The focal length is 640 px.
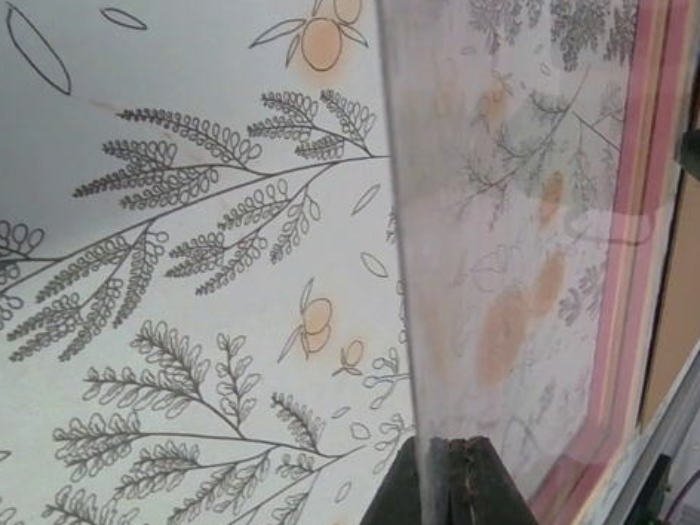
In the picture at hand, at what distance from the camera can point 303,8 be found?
0.124 metres

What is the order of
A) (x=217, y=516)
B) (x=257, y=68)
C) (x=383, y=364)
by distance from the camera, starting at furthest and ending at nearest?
(x=383, y=364) → (x=217, y=516) → (x=257, y=68)

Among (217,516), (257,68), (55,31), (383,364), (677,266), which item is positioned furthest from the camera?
(677,266)

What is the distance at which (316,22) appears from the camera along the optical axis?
12.8cm

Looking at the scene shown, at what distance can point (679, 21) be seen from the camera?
27.4cm

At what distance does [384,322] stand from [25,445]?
0.091 m

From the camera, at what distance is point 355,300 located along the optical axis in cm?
16.1

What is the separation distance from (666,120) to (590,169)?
0.060 meters

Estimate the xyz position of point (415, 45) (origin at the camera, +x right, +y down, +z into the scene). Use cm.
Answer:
(1.6, -5.3, 15.5)

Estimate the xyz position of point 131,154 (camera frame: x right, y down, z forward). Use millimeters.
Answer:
(-34, -17, 106)

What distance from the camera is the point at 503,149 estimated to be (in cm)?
20.2

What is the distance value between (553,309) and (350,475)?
135 millimetres

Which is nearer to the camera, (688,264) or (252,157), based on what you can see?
(252,157)

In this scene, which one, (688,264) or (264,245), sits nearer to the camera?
(264,245)

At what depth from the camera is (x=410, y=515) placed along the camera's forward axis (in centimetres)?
6.7

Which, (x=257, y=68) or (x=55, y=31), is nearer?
(x=55, y=31)

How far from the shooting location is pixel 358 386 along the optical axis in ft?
0.565

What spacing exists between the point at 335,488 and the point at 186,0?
12.7 centimetres

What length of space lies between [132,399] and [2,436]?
2.1cm

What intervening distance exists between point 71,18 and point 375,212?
8.2cm

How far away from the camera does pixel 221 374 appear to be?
13.4cm

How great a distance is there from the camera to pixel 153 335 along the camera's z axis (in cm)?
11.9

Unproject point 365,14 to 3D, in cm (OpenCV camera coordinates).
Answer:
(0.4, -5.4, 13.7)
